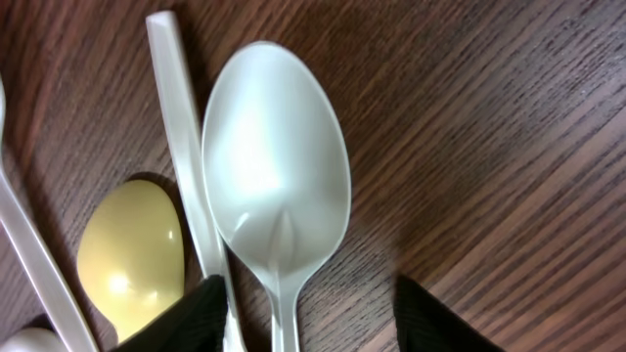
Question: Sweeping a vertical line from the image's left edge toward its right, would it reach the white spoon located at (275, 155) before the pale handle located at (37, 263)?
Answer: no

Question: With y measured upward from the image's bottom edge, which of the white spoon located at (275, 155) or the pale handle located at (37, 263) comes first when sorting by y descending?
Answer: the white spoon

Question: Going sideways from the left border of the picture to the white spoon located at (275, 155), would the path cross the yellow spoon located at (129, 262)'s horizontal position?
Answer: yes

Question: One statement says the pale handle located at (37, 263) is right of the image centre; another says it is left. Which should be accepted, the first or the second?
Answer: the second

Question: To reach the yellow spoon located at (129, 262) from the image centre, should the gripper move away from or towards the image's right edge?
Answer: away from

